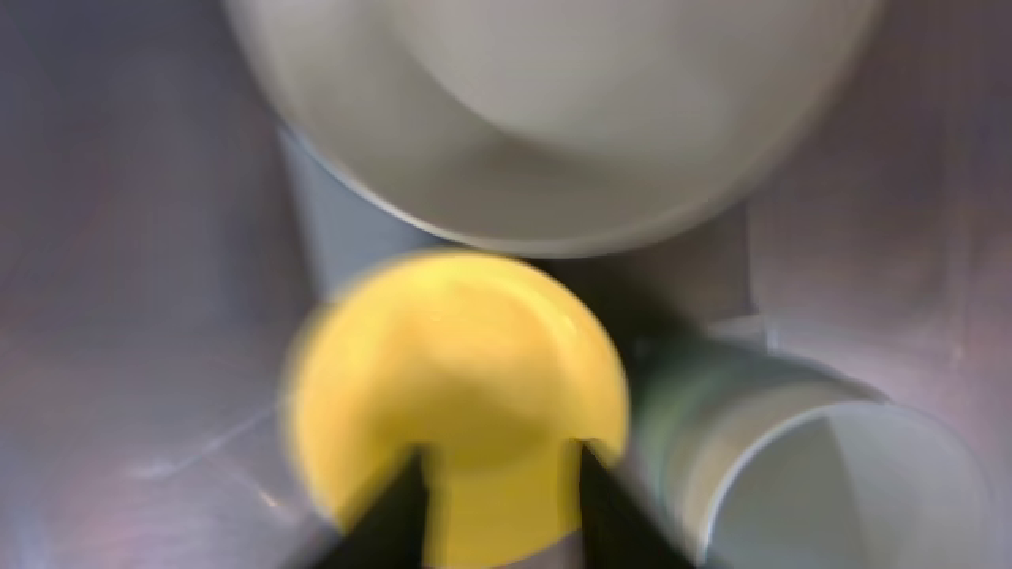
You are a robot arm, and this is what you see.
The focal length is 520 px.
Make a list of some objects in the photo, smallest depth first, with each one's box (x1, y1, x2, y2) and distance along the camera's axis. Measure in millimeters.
- white cup: [636, 341, 996, 569]; 165 mm
- white bowl: [229, 0, 879, 256]; 221 mm

